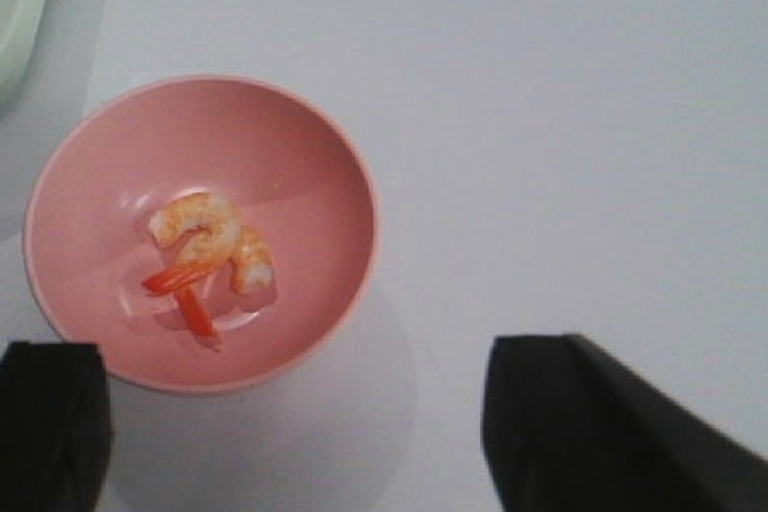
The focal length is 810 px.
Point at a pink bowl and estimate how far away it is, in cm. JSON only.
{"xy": [245, 140], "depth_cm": 35.6}
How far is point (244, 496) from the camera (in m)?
0.316
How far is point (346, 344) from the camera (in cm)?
34.7
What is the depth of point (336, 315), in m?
0.293
